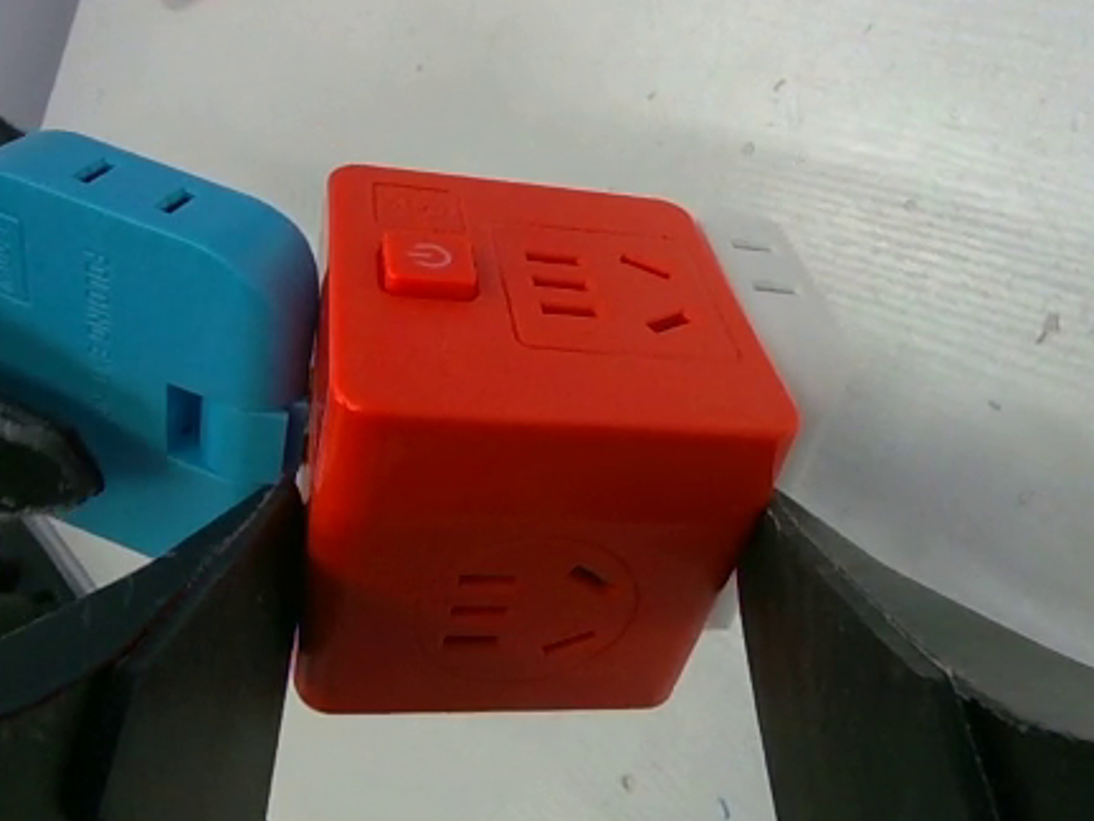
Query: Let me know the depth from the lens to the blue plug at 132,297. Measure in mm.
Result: 137 mm or so.
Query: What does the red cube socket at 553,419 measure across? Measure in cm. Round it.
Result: About 6 cm.
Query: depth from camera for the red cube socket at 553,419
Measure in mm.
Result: 115 mm from the camera.
